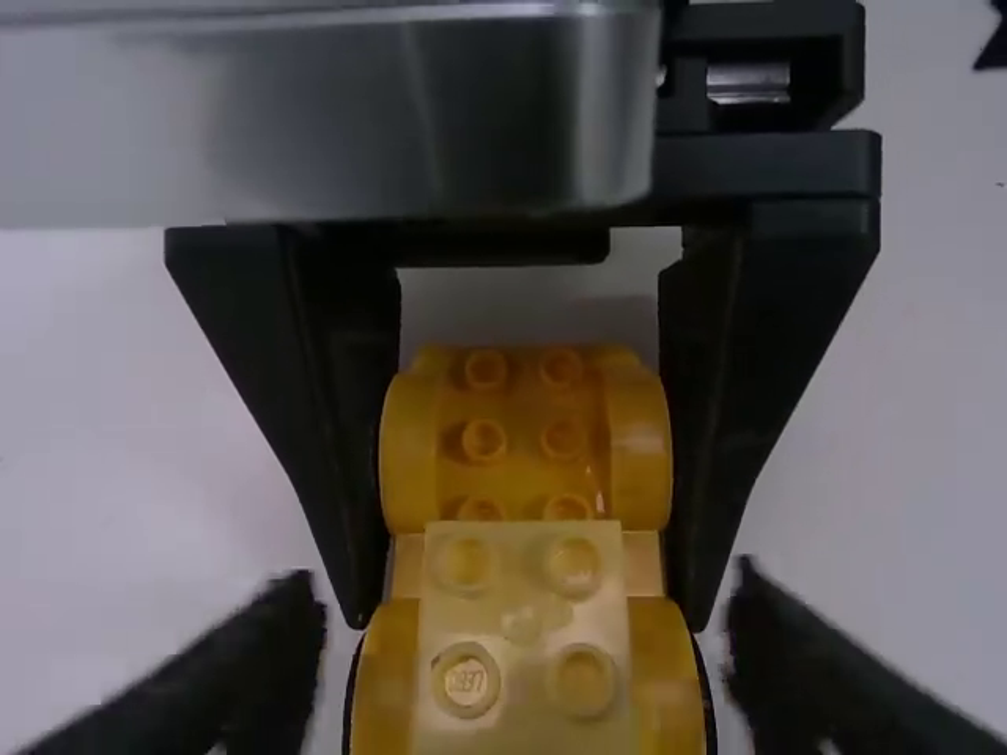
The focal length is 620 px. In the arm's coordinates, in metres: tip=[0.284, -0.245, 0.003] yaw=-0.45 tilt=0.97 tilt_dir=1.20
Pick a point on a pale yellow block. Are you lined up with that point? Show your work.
Pale yellow block: at (527, 629)
Going straight down, the gripper lands at: (520, 606)
Error right in the image ≈ 0.000 m
Error up in the image ≈ -0.003 m
Image right, in the arm's axes = (cos(yaw), sin(yaw)) = (cos(-0.45), sin(-0.45)) = (0.900, -0.435)
Image up, in the arm's axes = (-sin(yaw), cos(yaw)) = (0.435, 0.900)
Move = error right × image right + error up × image up = 0.000 × (0.900, -0.435) + (-0.003) × (0.435, 0.900) = (-0.001, -0.003) m
Target = tip + move = (0.284, -0.245) + (-0.001, -0.003) = (0.283, -0.248) m
Length of the move = √((-0.001)² + (-0.003)²) = 0.003 m
Lined up (within 0.02 m)? 0.003 < 0.02, so yes
